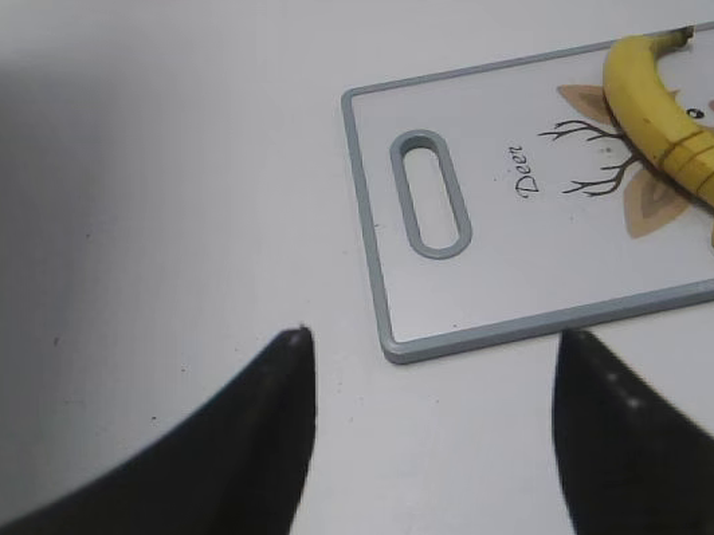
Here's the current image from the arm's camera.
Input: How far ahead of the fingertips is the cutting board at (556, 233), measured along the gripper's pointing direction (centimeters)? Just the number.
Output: 25.9
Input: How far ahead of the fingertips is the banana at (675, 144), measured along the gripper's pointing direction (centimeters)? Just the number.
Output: 27.9
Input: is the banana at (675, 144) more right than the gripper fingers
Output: Yes
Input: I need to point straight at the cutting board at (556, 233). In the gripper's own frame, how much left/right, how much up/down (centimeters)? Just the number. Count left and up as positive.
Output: (-7.9, -8.6)
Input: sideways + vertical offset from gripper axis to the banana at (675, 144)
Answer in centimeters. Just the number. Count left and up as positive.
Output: (-14.9, -3.6)
